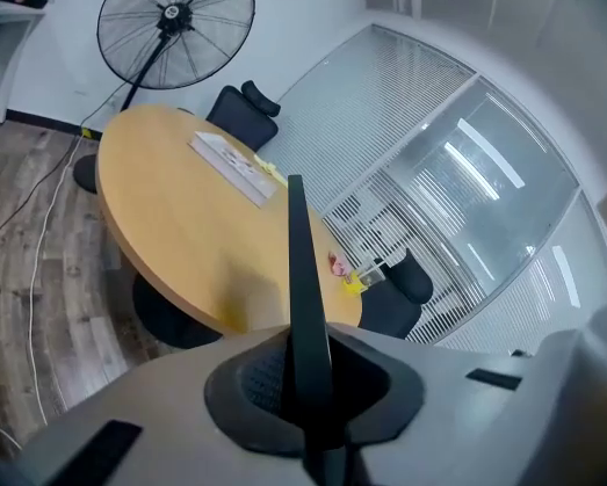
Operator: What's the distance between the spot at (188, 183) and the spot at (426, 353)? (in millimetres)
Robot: 392 millimetres
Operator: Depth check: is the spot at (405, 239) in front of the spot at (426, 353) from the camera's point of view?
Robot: no
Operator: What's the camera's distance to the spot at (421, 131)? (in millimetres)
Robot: 854 millimetres
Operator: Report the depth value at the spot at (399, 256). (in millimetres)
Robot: 944 millimetres
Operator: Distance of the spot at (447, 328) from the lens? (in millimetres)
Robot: 809 millimetres
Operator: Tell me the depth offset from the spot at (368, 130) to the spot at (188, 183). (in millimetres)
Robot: -698 millimetres
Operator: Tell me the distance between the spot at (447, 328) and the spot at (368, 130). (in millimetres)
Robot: 1349 millimetres
